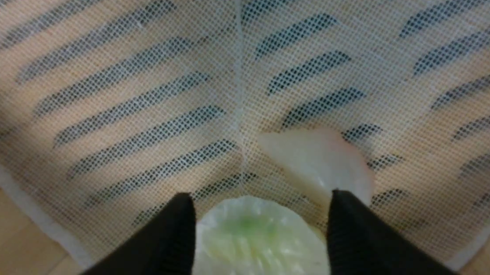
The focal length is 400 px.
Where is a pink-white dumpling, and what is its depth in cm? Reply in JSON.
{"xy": [317, 165], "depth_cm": 13.3}
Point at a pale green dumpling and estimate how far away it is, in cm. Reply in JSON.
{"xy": [258, 239], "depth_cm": 13.6}
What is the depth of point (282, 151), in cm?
13.4
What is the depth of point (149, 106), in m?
0.136
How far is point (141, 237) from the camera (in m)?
0.087
